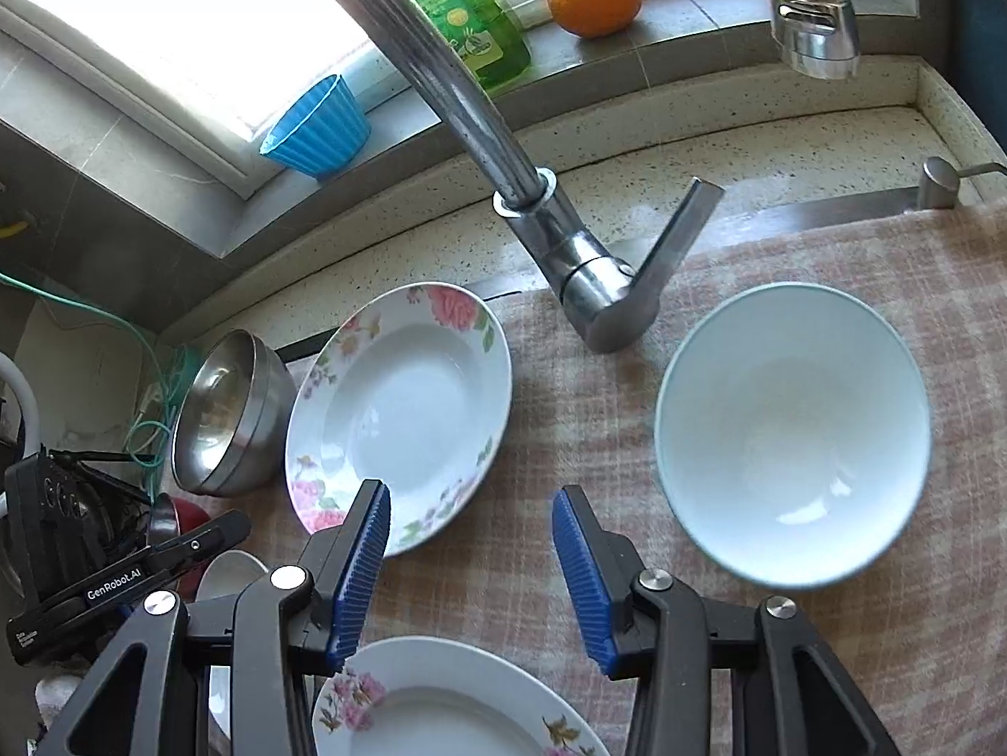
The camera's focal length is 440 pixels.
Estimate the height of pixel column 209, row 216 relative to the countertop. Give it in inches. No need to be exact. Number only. 3
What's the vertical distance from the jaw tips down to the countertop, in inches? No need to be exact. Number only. 4
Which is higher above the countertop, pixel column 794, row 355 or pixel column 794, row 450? pixel column 794, row 355
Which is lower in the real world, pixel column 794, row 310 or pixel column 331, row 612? pixel column 794, row 310
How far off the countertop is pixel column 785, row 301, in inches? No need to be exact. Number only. 2
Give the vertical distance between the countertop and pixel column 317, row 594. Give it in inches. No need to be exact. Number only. 6
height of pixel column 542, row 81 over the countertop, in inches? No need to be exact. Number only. 2
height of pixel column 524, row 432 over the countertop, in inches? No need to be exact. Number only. 0
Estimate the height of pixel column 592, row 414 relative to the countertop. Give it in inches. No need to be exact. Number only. 0
